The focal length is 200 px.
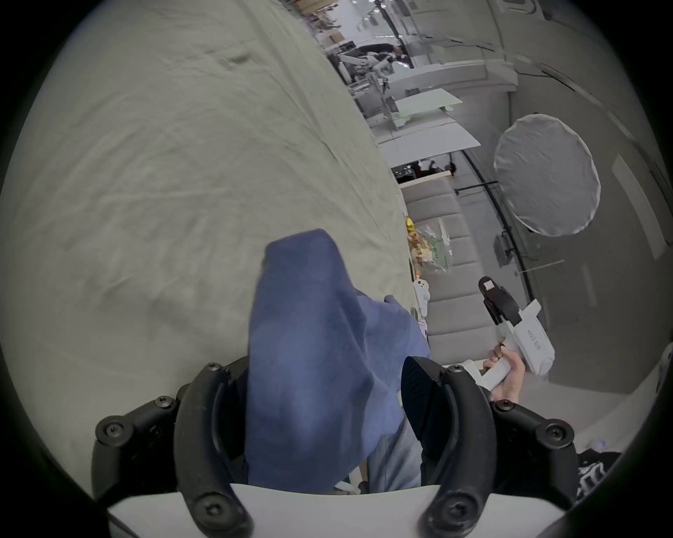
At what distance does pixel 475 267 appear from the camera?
2.784 feet

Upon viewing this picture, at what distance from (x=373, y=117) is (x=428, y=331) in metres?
4.545

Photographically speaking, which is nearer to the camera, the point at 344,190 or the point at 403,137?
the point at 344,190

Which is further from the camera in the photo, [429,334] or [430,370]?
[429,334]

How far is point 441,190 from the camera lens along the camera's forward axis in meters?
1.083

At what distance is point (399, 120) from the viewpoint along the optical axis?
2.864 meters

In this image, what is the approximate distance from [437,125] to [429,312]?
3.485 m

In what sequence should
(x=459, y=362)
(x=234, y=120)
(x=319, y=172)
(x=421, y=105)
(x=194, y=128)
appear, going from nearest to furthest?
1. (x=194, y=128)
2. (x=234, y=120)
3. (x=319, y=172)
4. (x=459, y=362)
5. (x=421, y=105)

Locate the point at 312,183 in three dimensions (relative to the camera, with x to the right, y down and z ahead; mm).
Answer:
(-24, -86, 185)

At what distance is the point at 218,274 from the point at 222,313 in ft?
0.061

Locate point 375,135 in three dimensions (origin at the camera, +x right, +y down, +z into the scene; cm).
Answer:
(76.2, -264.3, 330.4)

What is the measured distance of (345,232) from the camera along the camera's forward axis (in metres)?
0.235

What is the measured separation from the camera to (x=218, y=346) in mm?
77

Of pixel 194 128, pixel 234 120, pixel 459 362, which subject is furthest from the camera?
pixel 459 362

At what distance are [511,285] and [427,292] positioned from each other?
6.218 metres

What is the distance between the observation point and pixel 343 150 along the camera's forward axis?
1.001ft

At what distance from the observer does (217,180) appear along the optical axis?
90mm

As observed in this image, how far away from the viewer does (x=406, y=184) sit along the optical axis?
4.067ft

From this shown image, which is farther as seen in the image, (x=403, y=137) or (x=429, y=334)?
(x=403, y=137)

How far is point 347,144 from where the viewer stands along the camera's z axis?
0.342m

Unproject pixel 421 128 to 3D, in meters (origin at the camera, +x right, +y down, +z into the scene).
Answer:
(1.500, -2.504, 2.757)

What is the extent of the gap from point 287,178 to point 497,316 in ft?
1.380

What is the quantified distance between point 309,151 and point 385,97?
4.058 metres
